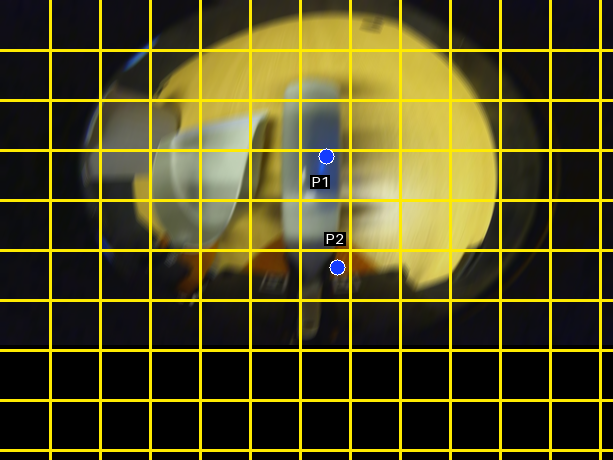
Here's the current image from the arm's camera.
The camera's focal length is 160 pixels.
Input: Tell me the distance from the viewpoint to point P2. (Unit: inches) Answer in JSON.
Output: {"value_in": 3.2}
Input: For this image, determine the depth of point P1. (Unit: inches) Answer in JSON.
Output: {"value_in": 3.3}
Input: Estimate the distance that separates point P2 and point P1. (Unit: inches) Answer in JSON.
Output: {"value_in": 3.2}
